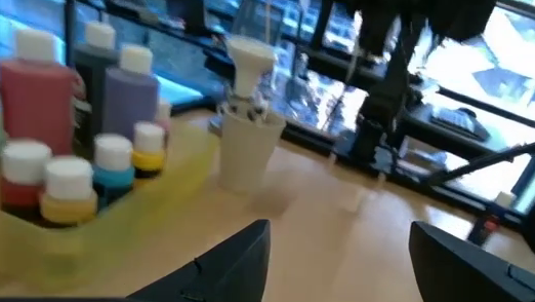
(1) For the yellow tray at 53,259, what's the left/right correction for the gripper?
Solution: 194 mm to the left.
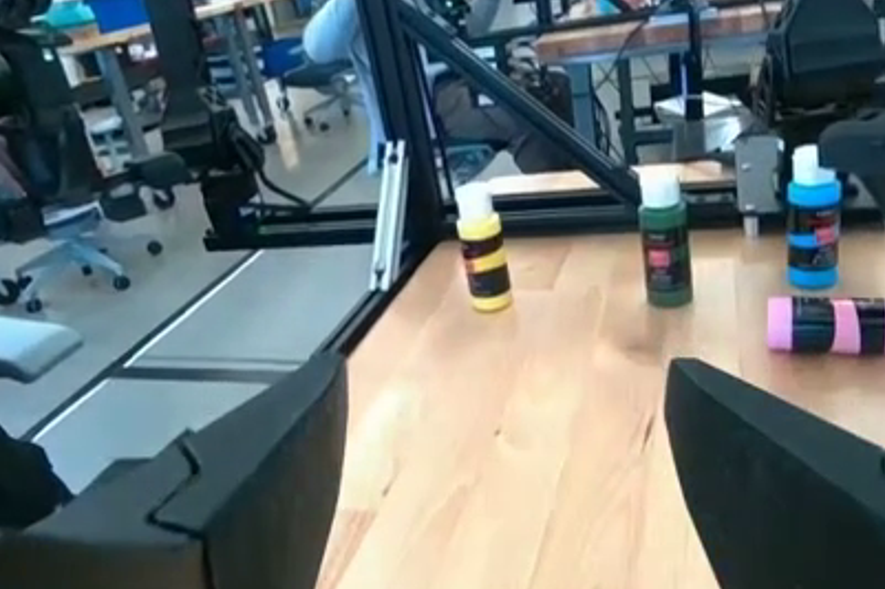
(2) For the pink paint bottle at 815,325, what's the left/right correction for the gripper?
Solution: 211 mm to the right.
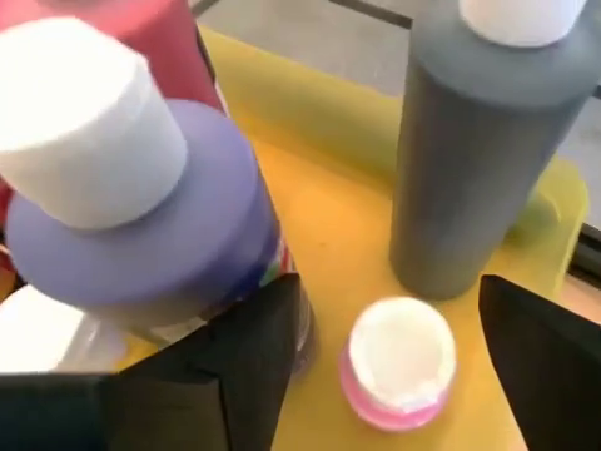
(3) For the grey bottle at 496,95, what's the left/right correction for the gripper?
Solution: 21 mm to the right.
